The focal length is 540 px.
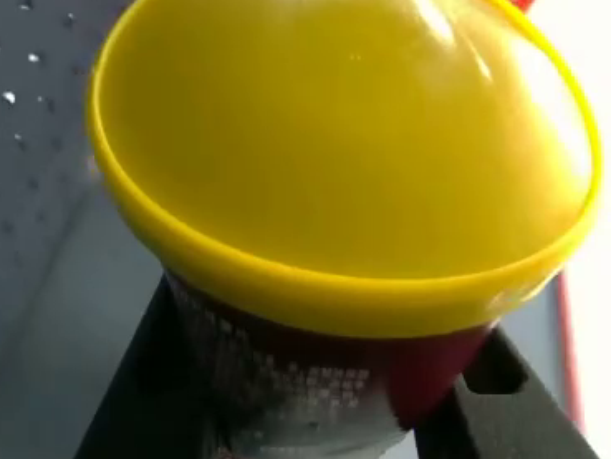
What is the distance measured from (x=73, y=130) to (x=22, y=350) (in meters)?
0.121

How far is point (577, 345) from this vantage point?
0.328 m

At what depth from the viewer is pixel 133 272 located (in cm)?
29.7

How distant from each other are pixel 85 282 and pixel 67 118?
89 millimetres

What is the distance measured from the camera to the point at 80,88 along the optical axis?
0.285 metres

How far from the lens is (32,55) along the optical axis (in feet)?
0.764

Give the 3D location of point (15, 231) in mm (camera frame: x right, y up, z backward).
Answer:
(-137, -1, -246)

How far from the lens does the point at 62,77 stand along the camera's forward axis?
0.265m

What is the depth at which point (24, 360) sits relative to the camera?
257 mm

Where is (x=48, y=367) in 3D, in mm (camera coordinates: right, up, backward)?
(-128, -69, -258)

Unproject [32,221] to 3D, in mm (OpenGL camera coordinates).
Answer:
(-137, 4, -261)

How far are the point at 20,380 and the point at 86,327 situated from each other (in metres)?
0.040

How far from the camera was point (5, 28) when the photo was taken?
20.7 centimetres

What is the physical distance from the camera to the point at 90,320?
0.276 meters

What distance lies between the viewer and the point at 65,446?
0.785 ft
